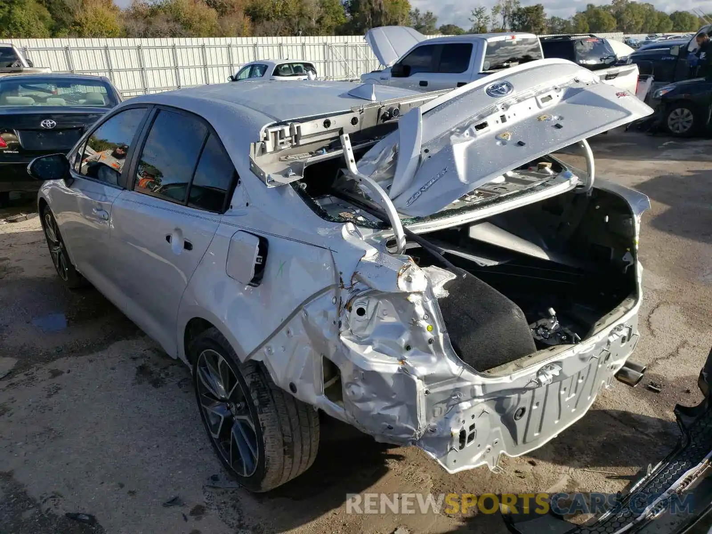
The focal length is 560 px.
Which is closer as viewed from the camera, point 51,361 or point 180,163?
point 180,163

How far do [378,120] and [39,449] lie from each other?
260 cm

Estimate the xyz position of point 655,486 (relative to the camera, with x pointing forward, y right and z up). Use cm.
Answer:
(227, 122, -90)

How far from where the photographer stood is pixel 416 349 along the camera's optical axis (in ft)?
6.38

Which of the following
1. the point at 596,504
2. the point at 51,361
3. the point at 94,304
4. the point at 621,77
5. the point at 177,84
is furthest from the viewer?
the point at 177,84

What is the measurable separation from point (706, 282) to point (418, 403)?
4.15 metres

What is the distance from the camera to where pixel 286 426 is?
2.40 meters

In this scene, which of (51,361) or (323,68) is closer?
(51,361)

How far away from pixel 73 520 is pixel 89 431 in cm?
68

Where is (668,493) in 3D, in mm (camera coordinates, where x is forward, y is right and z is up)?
(2195, 1236, -895)

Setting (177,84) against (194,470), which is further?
(177,84)

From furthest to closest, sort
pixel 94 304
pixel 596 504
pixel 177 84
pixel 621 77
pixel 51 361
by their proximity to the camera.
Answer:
pixel 177 84 > pixel 621 77 > pixel 94 304 > pixel 51 361 > pixel 596 504

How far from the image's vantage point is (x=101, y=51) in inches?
838

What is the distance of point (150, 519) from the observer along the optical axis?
8.45 ft

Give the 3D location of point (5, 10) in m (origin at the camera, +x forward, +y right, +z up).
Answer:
(30.66, -19.36, 14.17)

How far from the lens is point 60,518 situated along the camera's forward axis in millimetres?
2590

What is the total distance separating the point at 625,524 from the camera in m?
2.12

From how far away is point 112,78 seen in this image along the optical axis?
21656mm

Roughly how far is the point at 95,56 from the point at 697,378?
76.4 ft

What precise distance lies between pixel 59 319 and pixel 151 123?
220 centimetres

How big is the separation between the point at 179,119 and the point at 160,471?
188cm

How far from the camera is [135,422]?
3240mm

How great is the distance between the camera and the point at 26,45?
20.7 meters
